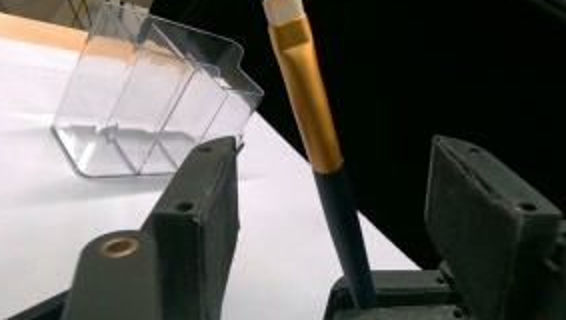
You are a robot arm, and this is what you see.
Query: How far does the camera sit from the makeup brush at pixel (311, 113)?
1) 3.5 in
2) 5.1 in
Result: 1
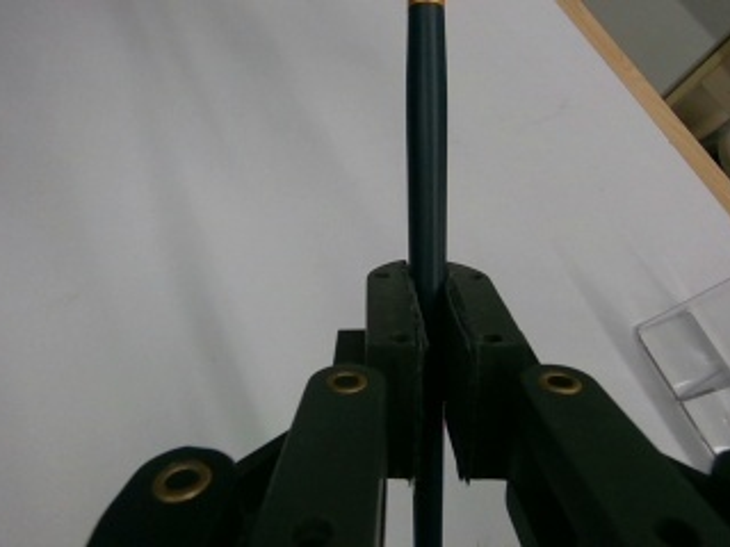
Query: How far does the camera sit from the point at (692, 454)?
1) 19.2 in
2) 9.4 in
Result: 2
